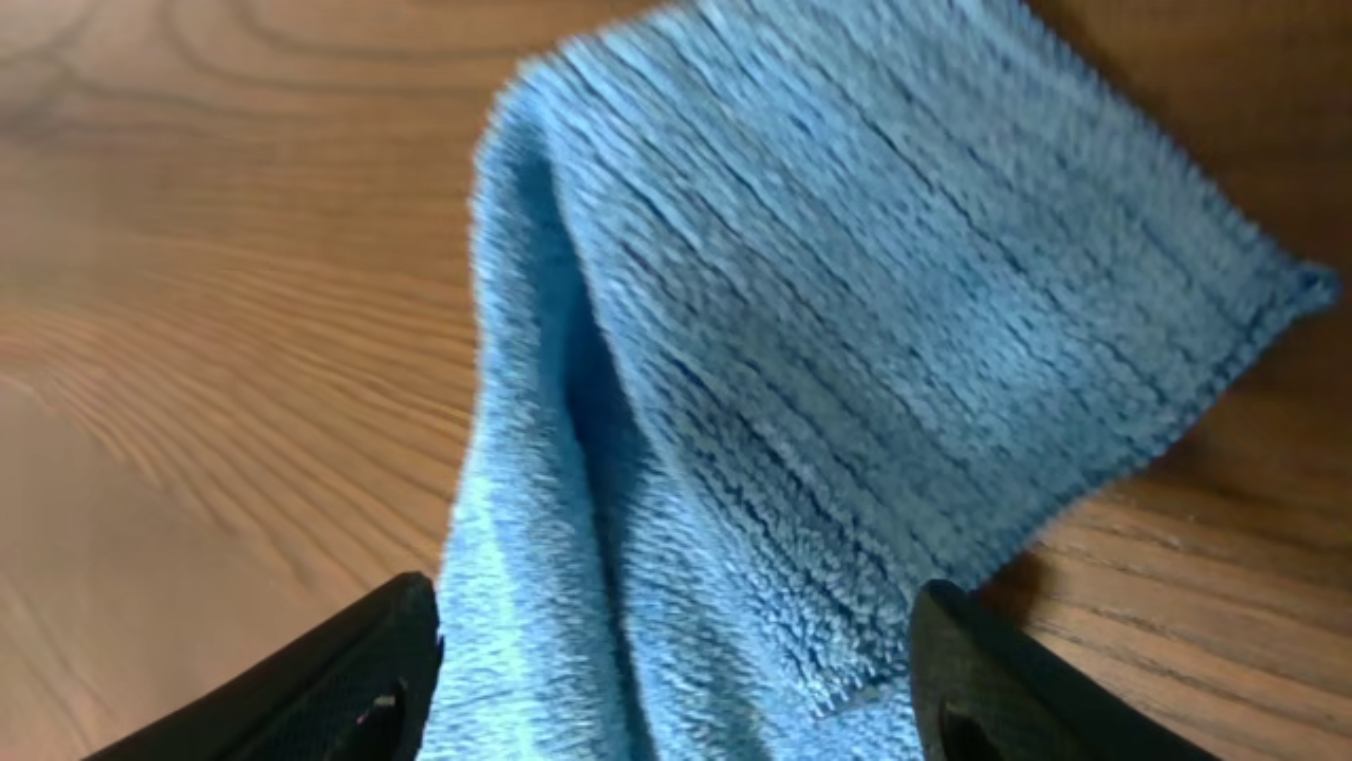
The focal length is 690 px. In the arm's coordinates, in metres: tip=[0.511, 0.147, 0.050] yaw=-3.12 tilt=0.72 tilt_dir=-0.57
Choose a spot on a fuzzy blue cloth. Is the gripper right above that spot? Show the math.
Fuzzy blue cloth: at (941, 231)
Going straight down, the gripper lands at: (836, 536)
Gap right in the picture: about 0.024 m
Gap up in the picture: about 0.057 m
Picture right, in the arm's axes = (cos(yaw), sin(yaw)) = (cos(-3.12), sin(-3.12)) = (-1.000, -0.022)
Picture up, in the arm's axes = (-sin(yaw), cos(yaw)) = (0.022, -1.000)
Move = gap right * picture right + gap up * picture up = 0.024 * (-1.000, -0.022) + 0.057 * (0.022, -1.000) = (-0.023, -0.058) m
Target = tip + move = (0.511, 0.147) + (-0.023, -0.058) = (0.488, 0.089) m
Length of the move = sqrt((-0.023)^2 + (-0.058)^2) = 0.062 m
Lined up (within 0.02 m)? 0.062 >= 0.02, so no
